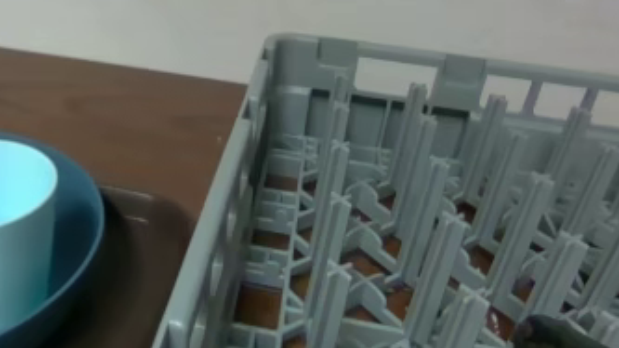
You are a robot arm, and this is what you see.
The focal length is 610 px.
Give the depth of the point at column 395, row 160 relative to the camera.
approx. 464 mm
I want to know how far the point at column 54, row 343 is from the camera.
approx. 298 mm
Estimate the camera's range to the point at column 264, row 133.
approx. 423 mm
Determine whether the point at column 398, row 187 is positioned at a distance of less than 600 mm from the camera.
yes
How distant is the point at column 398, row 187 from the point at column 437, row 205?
approx. 92 mm
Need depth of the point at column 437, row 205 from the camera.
approx. 363 mm
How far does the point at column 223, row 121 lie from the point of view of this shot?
approx. 536 mm
